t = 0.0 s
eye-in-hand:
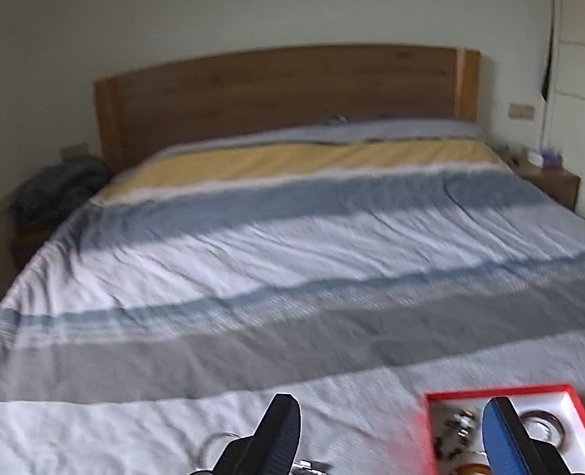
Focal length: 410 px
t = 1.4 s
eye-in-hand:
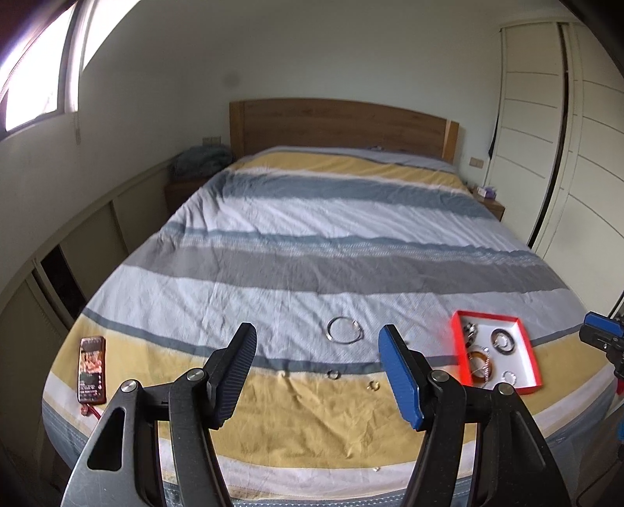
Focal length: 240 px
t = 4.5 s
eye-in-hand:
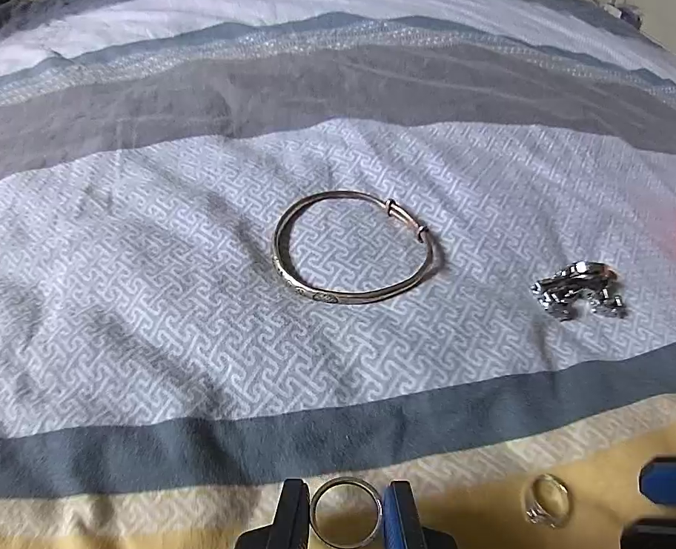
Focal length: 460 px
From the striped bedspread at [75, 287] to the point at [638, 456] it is 0.24 m.
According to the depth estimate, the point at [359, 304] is 0.17 m from the camera.
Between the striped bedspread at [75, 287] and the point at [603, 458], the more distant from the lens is the striped bedspread at [75, 287].
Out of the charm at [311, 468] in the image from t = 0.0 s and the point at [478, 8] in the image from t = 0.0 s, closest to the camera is the charm at [311, 468] in the image from t = 0.0 s.
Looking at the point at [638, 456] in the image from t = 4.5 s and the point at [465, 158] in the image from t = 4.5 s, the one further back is the point at [465, 158] in the image from t = 4.5 s.
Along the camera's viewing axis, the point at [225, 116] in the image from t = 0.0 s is 1.81 m out.
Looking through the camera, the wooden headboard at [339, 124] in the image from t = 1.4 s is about 1.58 m away.
